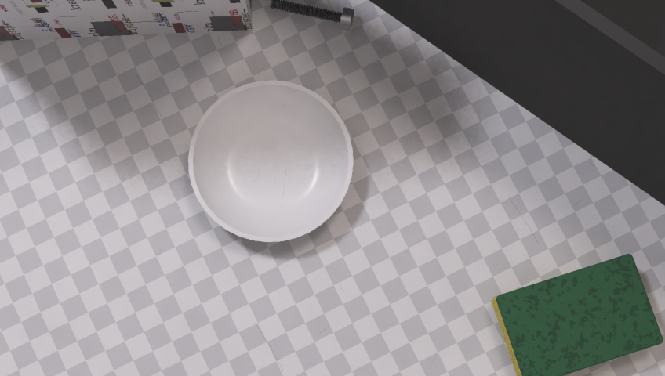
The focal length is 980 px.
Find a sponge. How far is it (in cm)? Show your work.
Pixel: (577, 319)
Edges: (506, 343), (647, 297)
Span in pixels = sqrt((647 - 506)**2 + (343 - 297)**2) = 148 px
Physical span ~ 9.3 cm
Distance from the camera = focal length * physical span / span in pixels = 980 * 9.3 / 148 = 61.6 cm
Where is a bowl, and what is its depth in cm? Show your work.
Pixel: (270, 160)
Edges: (212, 218), (328, 103)
Span in pixels = sqrt((328 - 212)**2 + (218 - 103)**2) = 163 px
Physical span ~ 10.5 cm
Distance from the camera = focal length * physical span / span in pixels = 980 * 10.5 / 163 = 63.1 cm
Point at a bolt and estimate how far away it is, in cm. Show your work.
Pixel: (317, 12)
Edges: (270, 3), (352, 20)
Span in pixels = sqrt((352 - 270)**2 + (20 - 3)**2) = 84 px
Physical span ~ 5.7 cm
Distance from the camera = focal length * physical span / span in pixels = 980 * 5.7 / 84 = 66.5 cm
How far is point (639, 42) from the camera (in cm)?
48.9
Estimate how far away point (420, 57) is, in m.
0.664
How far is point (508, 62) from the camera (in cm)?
60.5
